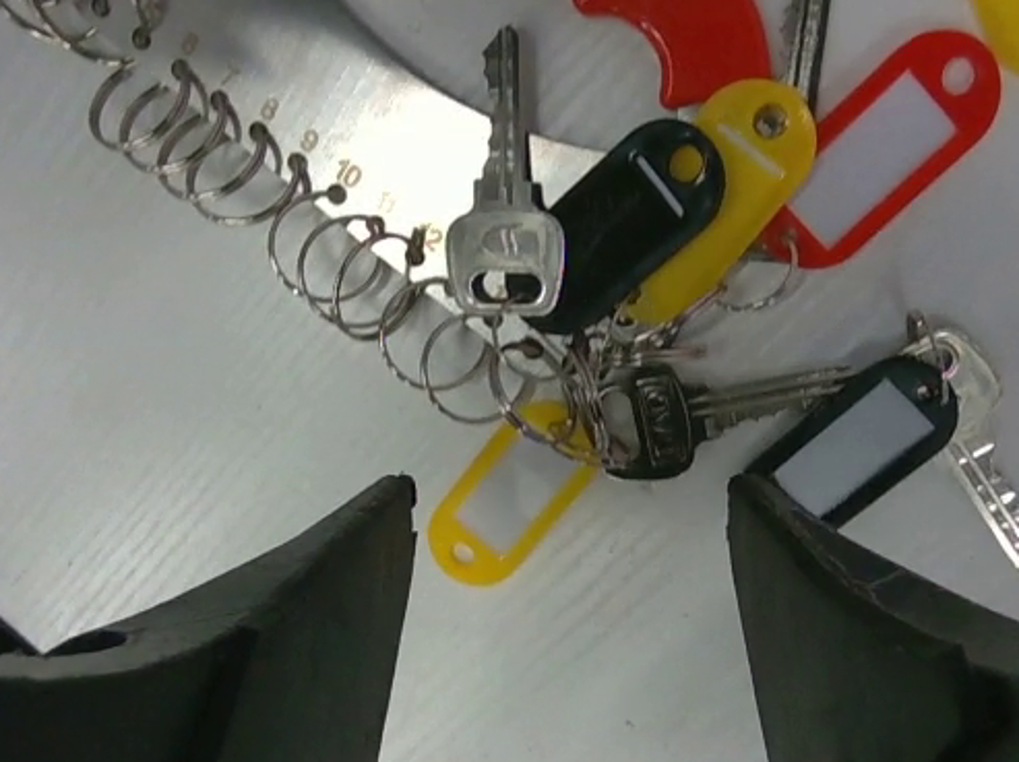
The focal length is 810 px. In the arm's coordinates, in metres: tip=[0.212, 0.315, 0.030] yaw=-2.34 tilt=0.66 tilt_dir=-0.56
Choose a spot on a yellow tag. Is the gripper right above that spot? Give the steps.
Yellow tag: pixel (757, 122)
Spot straight below the gripper: (585, 460)
Error right in the image ≈ 0.031 m
Error up in the image ≈ 0.065 m
Image right, in the arm's axes = (cos(yaw), sin(yaw)) = (cos(-2.34), sin(-2.34)) = (-0.696, -0.718)
Image up, in the arm's axes = (-sin(yaw), cos(yaw)) = (0.718, -0.696)
Move = error right * image right + error up * image up = 0.031 * (-0.696, -0.718) + 0.065 * (0.718, -0.696) = (0.025, -0.067) m
Target = tip + move = (0.212, 0.315) + (0.025, -0.067) = (0.237, 0.248) m
Length of the move = sqrt(0.025^2 + (-0.067)^2) = 0.072 m
Lined up (within 0.02 m)? 0.072 >= 0.02, so no
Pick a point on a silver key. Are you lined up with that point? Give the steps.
Silver key: pixel (505, 246)
Spot straight below the gripper: (585, 460)
Error right in the image ≈ -0.013 m
Error up in the image ≈ 0.044 m
Image right, in the arm's axes = (cos(yaw), sin(yaw)) = (cos(-2.34), sin(-2.34)) = (-0.696, -0.718)
Image up, in the arm's axes = (-sin(yaw), cos(yaw)) = (0.718, -0.696)
Move = error right * image right + error up * image up = -0.013 * (-0.696, -0.718) + 0.044 * (0.718, -0.696) = (0.041, -0.021) m
Target = tip + move = (0.212, 0.315) + (0.041, -0.021) = (0.253, 0.294) m
Length of the move = sqrt(0.041^2 + (-0.021)^2) = 0.046 m
Lined up (within 0.02 m)? 0.046 >= 0.02, so no
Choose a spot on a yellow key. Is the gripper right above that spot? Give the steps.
Yellow key: pixel (519, 484)
Spot straight below the gripper: (585, 460)
Error right in the image ≈ -0.014 m
Error up in the image ≈ -0.007 m
Image right, in the arm's axes = (cos(yaw), sin(yaw)) = (cos(-2.34), sin(-2.34)) = (-0.696, -0.718)
Image up, in the arm's axes = (-sin(yaw), cos(yaw)) = (0.718, -0.696)
Move = error right * image right + error up * image up = -0.014 * (-0.696, -0.718) + (-0.007) * (0.718, -0.696) = (0.005, 0.015) m
Target = tip + move = (0.212, 0.315) + (0.005, 0.015) = (0.217, 0.330) m
Length of the move = sqrt(0.005^2 + 0.015^2) = 0.016 m
Lined up (within 0.02 m)? 0.016 < 0.02, so yes
